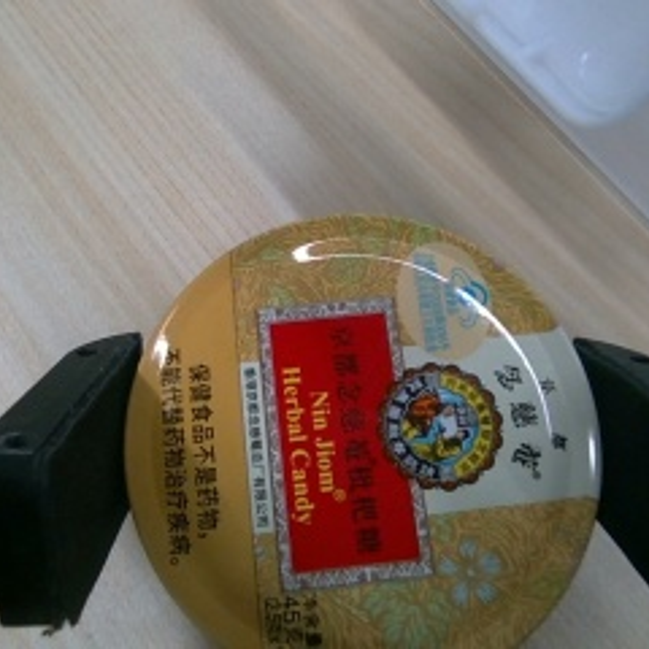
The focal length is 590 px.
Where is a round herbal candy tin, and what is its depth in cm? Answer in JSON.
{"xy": [363, 420], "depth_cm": 7.8}
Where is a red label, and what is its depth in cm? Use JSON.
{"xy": [352, 528], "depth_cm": 7.5}
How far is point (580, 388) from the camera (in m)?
0.079
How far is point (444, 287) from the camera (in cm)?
8.1
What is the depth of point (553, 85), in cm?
8.0
